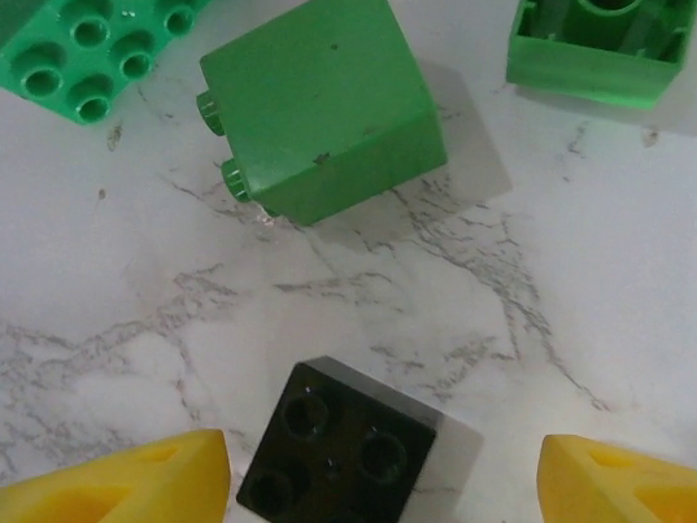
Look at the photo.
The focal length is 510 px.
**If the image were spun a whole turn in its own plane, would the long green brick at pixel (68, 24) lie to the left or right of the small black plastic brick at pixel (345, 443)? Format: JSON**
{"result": "left"}

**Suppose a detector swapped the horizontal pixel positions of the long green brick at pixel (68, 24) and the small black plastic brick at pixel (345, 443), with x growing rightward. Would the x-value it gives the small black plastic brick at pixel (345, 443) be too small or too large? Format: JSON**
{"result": "too small"}

